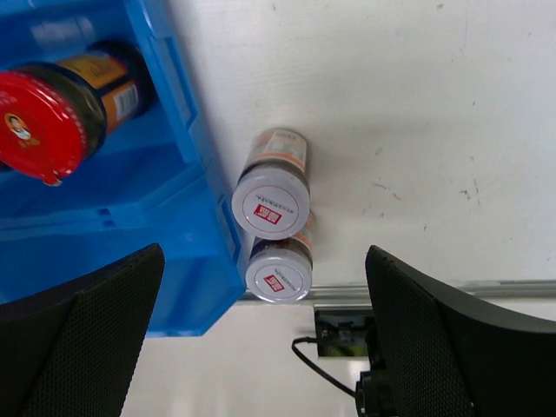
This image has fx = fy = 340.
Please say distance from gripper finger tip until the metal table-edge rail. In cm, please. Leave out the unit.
32.8
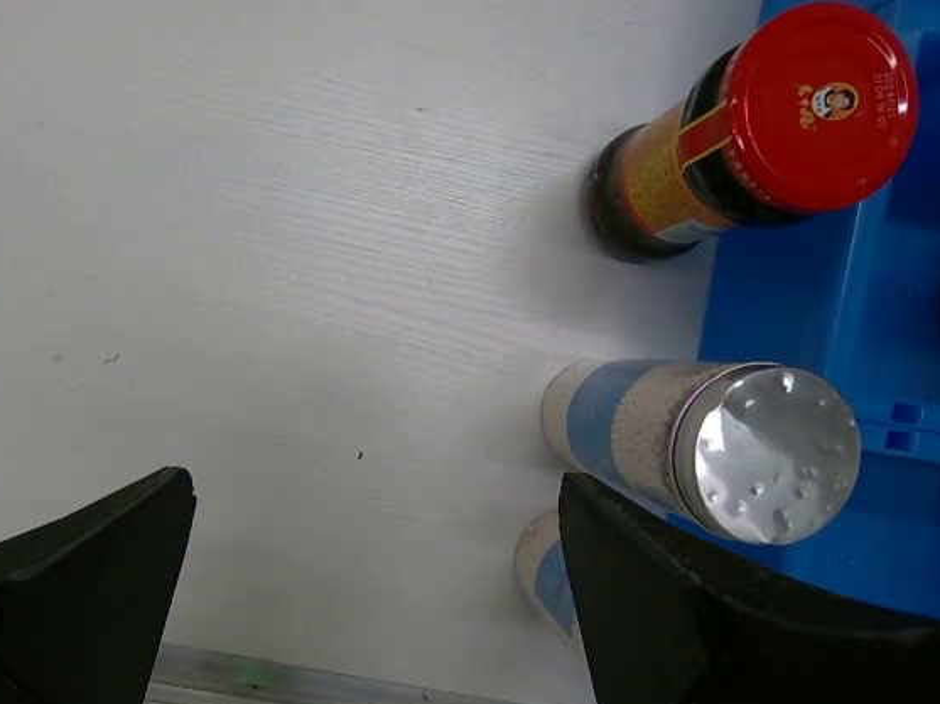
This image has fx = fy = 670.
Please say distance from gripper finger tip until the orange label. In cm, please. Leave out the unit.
19.4
